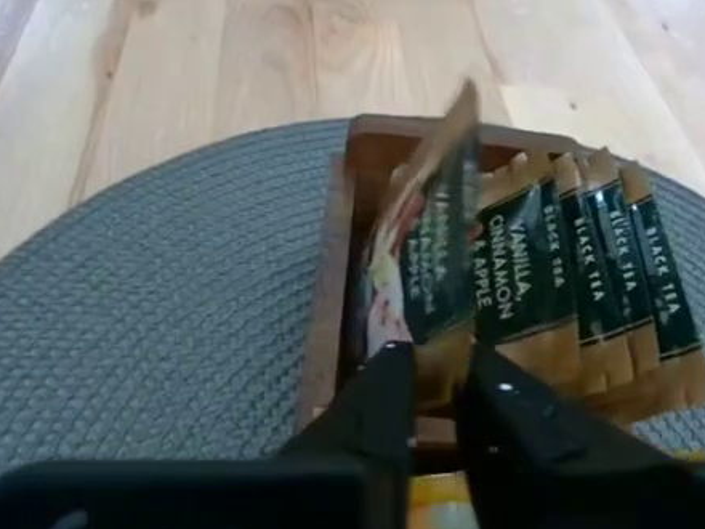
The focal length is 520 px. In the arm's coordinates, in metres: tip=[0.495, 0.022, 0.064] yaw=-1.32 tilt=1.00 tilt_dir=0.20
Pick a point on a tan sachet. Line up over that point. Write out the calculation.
Tan sachet: pixel (425, 247)
Spot straight below the gripper: (433, 355)
Error right in the picture ≈ -0.005 m
Error up in the picture ≈ 0.014 m
Picture right, in the arm's axes = (cos(yaw), sin(yaw)) = (cos(-1.32), sin(-1.32)) = (0.248, -0.969)
Picture up, in the arm's axes = (-sin(yaw), cos(yaw)) = (0.969, 0.248)
Move = error right × picture right + error up × picture up = -0.005 × (0.248, -0.969) + 0.014 × (0.969, 0.248) = (0.012, 0.008) m
New position = tip + move = (0.495, 0.022) + (0.012, 0.008) = (0.507, 0.030) m
Length of the move = √(0.012² + 0.008²) = 0.014 m
Lined up already (within 0.02 m)? 0.014 < 0.02, so yes
